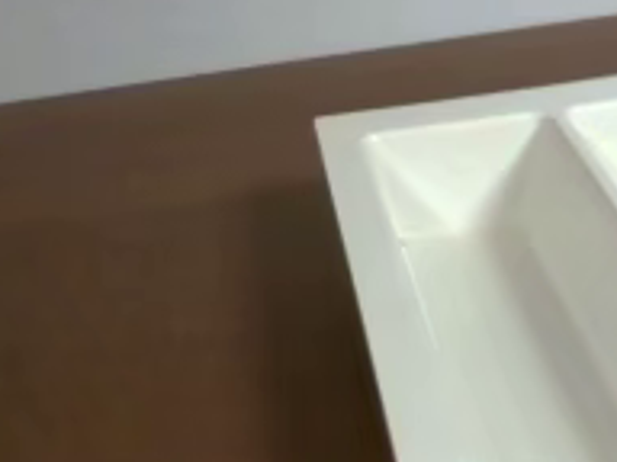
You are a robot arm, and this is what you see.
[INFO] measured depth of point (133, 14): 59cm
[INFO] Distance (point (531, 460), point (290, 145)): 23cm
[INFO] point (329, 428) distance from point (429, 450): 8cm
